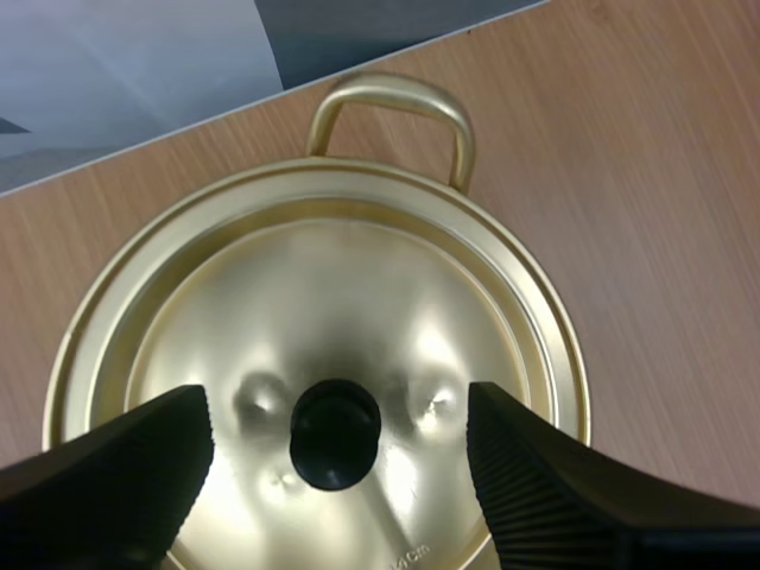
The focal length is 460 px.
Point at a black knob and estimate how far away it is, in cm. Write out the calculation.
Pixel: (336, 415)
Opposite edges: (335, 380), (335, 489)
Size in the image = 489 − 380 = 109 px
Real size ≈ 3.0 cm
Depth = focal length × real size ÷ size in the image = 460 × 3.0 ÷ 109 = 12.7 cm
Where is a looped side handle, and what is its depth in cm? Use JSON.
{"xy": [392, 92], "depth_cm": 13.4}
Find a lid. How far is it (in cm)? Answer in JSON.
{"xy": [336, 296], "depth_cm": 15.8}
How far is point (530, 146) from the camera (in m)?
0.232
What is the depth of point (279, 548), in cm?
15.0
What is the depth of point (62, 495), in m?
0.069
